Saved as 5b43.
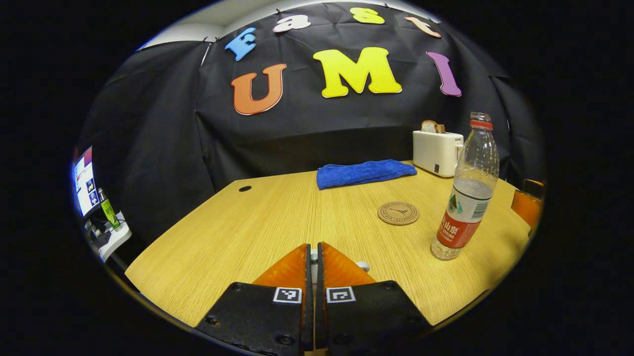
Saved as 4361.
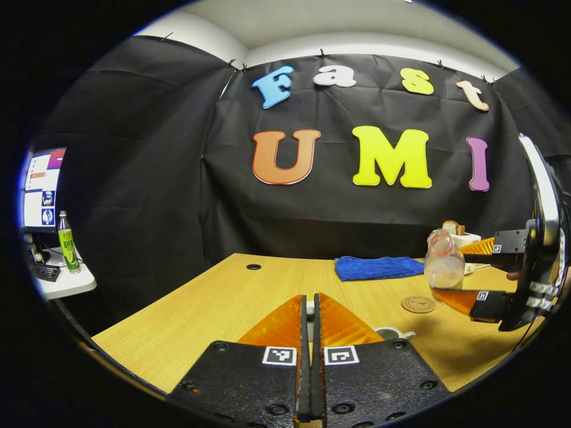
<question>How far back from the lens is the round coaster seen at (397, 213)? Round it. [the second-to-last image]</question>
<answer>around 0.29 metres</answer>
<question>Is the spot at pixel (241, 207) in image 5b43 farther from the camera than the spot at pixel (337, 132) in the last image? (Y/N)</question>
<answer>N</answer>
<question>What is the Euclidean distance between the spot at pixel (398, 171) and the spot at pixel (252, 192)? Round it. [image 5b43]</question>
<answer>around 0.52 metres</answer>
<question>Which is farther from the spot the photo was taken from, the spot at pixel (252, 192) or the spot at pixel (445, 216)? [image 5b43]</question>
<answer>the spot at pixel (252, 192)</answer>
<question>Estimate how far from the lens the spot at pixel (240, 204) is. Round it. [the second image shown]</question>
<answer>around 0.84 metres</answer>
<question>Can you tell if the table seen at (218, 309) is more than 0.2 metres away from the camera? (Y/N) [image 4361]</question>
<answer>Y</answer>
